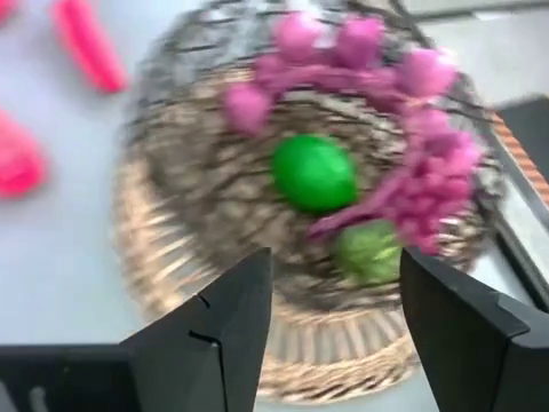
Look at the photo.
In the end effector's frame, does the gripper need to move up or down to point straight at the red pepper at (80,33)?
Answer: The gripper should go up.
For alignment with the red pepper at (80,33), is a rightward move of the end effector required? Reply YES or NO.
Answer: NO
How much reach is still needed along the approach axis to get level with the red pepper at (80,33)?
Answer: 31.6 cm along the approach axis.
